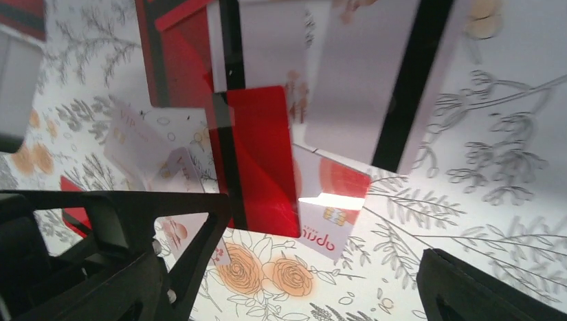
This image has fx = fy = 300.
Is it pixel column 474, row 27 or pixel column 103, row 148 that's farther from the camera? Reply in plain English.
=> Of pixel column 474, row 27 and pixel column 103, row 148, the one farther from the camera is pixel column 103, row 148.
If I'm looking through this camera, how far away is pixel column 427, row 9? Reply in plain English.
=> Along the camera's viewing axis, pixel column 427, row 9 is 11 cm out.
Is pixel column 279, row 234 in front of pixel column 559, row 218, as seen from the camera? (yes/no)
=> no
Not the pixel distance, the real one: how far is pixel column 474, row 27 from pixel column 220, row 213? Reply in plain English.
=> As the crow flies, pixel column 474, row 27 to pixel column 220, row 213 is 14 cm.
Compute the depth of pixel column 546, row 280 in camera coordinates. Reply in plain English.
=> The distance from the camera to pixel column 546, row 280 is 12 cm.
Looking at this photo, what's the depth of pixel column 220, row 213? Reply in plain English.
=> Pixel column 220, row 213 has a depth from the camera of 16 cm.
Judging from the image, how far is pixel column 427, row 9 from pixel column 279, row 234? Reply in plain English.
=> The 3D distance between pixel column 427, row 9 and pixel column 279, row 234 comes to 13 cm.
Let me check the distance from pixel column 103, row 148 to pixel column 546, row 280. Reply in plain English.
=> A string stretched from pixel column 103, row 148 to pixel column 546, row 280 would measure 28 cm.
